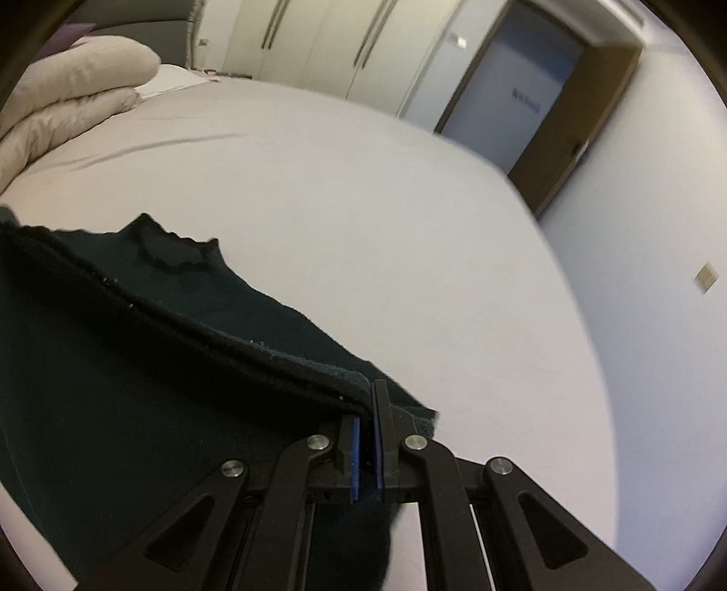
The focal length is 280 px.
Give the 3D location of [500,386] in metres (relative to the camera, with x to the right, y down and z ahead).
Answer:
(0.134, 0.072, 0.241)

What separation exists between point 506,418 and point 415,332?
0.120 m

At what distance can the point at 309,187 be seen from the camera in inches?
14.05

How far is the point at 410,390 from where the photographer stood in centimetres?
21.0

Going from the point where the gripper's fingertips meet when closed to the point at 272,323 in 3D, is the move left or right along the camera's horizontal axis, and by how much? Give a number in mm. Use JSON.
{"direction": "left", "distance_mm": 69}

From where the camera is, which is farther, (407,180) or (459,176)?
(459,176)

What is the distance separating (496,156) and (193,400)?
11.559 ft

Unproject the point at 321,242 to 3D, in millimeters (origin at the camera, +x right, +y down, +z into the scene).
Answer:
(-46, -76, 288)

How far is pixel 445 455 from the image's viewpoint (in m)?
0.070

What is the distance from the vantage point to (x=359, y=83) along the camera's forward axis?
164.3 centimetres

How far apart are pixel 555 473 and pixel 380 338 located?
0.737ft

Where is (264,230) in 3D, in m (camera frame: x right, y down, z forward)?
(-0.106, -0.088, 0.272)

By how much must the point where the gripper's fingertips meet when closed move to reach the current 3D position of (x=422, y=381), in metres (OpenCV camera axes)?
(0.047, 0.019, 0.090)

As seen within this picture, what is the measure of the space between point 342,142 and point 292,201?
1.054 feet

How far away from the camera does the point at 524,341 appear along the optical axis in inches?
11.79

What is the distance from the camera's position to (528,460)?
0.636 feet

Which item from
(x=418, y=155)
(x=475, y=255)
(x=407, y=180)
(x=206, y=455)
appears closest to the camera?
(x=206, y=455)

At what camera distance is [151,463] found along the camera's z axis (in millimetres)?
109

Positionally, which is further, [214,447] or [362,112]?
[362,112]

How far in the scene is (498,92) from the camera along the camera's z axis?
6.554 feet

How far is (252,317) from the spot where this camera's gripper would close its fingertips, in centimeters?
11.1

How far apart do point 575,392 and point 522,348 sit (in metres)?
0.106

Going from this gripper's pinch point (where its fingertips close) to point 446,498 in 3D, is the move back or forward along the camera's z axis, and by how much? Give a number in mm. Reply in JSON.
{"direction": "back", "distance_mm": 76}

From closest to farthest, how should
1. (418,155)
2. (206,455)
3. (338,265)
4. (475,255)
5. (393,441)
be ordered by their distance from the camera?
(393,441)
(206,455)
(338,265)
(475,255)
(418,155)

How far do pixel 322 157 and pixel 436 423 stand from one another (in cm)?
45.8

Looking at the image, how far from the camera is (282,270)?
24.6 cm
